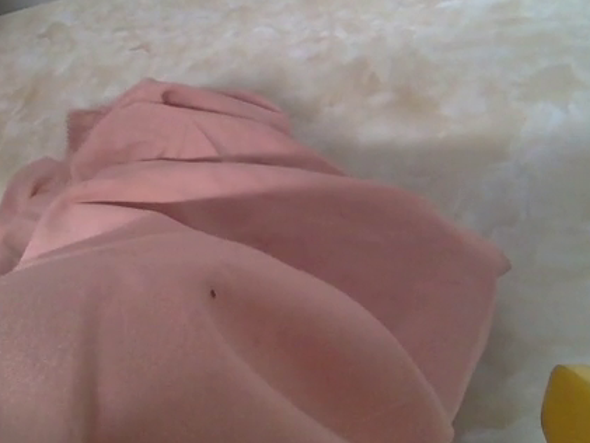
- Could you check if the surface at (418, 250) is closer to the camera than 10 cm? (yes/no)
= no
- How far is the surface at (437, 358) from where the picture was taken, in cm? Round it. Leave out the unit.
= 23
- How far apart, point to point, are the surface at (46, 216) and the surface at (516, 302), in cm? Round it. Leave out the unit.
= 23
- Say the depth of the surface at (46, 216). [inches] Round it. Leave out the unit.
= 9
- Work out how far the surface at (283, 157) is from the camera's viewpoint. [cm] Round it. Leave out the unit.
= 29
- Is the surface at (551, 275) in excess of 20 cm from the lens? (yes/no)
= yes
